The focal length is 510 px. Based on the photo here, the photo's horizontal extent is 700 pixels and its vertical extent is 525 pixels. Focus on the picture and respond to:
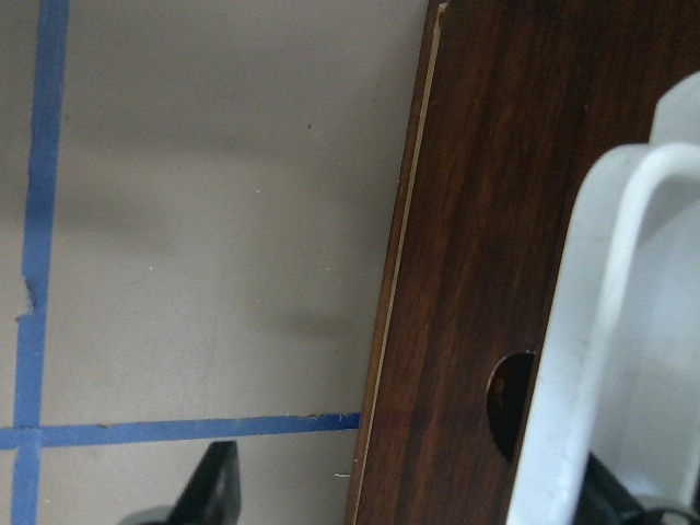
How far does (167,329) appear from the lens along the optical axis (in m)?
0.233

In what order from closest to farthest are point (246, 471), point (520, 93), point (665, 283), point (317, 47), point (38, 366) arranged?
point (665, 283), point (520, 93), point (38, 366), point (317, 47), point (246, 471)

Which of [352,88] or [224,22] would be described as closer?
[224,22]

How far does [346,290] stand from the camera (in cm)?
26.7

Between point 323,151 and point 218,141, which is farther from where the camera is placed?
point 323,151

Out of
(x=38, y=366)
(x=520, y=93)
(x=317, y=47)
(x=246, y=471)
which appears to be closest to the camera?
(x=520, y=93)

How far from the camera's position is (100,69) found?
20.4cm

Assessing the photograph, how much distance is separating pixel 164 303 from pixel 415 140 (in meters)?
0.145

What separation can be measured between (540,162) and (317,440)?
0.186 metres

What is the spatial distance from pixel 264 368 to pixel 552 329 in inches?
6.78

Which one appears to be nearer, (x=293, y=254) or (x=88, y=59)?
(x=88, y=59)

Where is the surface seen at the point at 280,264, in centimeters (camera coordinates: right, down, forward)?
(-3.7, 0.2, 25.0)

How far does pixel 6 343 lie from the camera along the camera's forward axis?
0.207 m

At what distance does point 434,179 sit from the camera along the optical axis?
0.779ft

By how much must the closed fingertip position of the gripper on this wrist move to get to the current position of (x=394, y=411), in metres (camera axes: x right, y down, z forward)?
(0.008, 0.016, 0.092)

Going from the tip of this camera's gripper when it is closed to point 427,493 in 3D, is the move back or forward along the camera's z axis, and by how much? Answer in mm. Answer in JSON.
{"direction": "forward", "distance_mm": 60}

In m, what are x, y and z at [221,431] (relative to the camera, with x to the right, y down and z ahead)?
(-0.067, 0.086, 0.252)

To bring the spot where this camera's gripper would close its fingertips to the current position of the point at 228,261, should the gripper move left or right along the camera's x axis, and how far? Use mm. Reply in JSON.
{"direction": "left", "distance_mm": 71}

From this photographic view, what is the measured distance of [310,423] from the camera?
27.2cm

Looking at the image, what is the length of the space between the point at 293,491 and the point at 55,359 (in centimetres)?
14.0

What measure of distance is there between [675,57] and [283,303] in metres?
0.187

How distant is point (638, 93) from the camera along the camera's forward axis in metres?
0.143

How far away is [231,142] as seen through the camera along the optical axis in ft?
0.755

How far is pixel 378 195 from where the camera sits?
265 mm

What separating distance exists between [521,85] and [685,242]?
9.5 cm

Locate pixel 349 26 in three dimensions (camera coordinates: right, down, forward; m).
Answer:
(-0.003, -0.112, 0.243)

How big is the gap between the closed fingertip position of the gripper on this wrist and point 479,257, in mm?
84
